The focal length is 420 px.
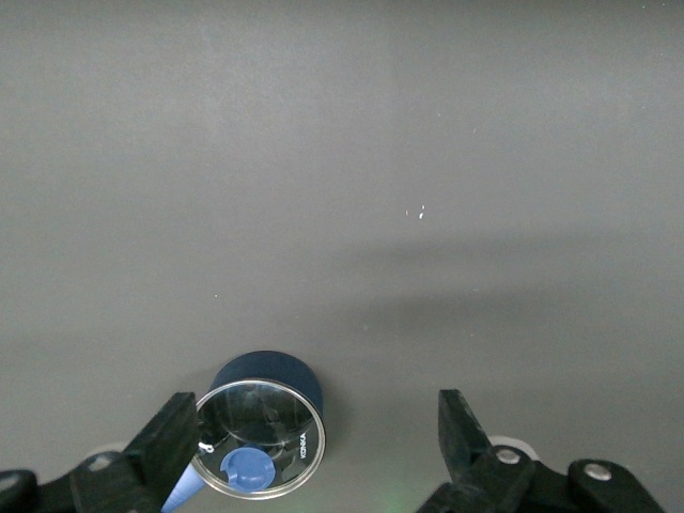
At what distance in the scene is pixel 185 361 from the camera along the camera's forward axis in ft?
1.871

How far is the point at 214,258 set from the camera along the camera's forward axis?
53.3 centimetres

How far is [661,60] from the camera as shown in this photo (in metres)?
0.488

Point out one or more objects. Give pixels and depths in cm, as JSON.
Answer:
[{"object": "small blue saucepan", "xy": [262, 417], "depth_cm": 53.1}]

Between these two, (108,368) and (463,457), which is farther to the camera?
(108,368)

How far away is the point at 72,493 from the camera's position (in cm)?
9.8

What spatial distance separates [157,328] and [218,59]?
1.149ft

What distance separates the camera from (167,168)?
1.647 feet

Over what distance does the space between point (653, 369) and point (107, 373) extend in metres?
0.780

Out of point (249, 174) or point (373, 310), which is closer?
point (249, 174)

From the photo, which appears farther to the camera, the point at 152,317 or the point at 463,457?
the point at 152,317

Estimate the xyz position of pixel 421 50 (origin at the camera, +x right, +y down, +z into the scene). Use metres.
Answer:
(0.088, -0.243, 0.476)

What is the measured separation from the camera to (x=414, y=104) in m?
0.492

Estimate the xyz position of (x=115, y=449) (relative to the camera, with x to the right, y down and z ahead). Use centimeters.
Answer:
(-33.7, 27.7, 60.3)

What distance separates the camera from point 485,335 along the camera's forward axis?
57.5cm

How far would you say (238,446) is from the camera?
0.512 meters

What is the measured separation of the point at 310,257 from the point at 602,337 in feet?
1.400

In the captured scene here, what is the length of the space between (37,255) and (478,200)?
56.6 cm
